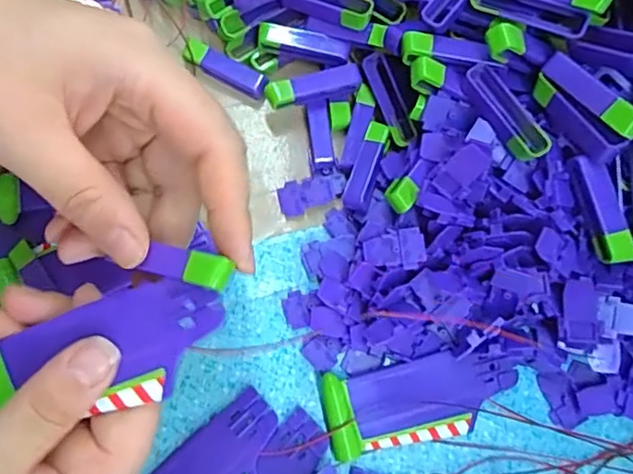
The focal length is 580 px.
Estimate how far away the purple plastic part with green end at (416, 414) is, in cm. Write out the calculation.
Opposite edges: (324, 419), (515, 379)
Actual size ≈ 8.8 cm
Size in the image = √((515 − 324)² + (419 − 379)²) = 195 px
Distance from the camera = focal length × actual size / size in the image = 580 × 8.8 / 195 = 26.2 cm
